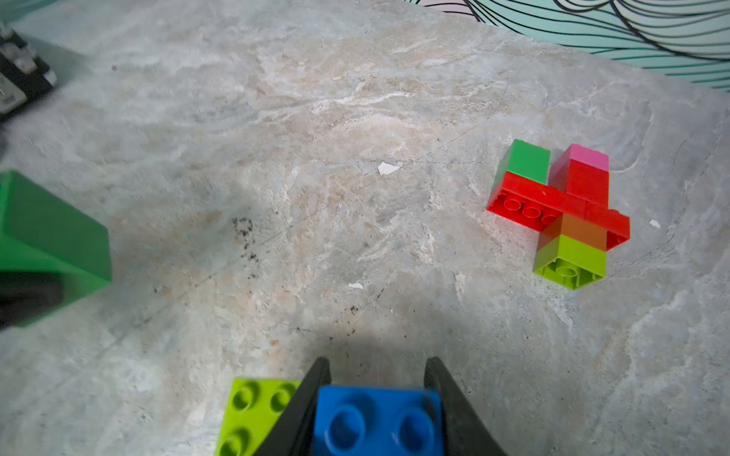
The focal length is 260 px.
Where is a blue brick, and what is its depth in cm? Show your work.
Location: (368, 421)
Edge pixels: (315, 420), (441, 420)
Size in the image = 441 - 315 = 126 px
Real size ≈ 3.2 cm
Depth = focal length × real size / size in the image = 260 × 3.2 / 126 = 6.6 cm
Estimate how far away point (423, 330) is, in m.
0.187
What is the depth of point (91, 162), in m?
0.239
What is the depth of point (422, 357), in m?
0.179
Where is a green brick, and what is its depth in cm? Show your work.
Location: (571, 263)
Edge pixels: (562, 285), (580, 242)
Size in the image = √((580 - 562)² + (285 - 242)²) = 47 px
Real size ≈ 3.7 cm
Depth = focal length × real size / size in the image = 260 × 3.7 / 47 = 20.5 cm
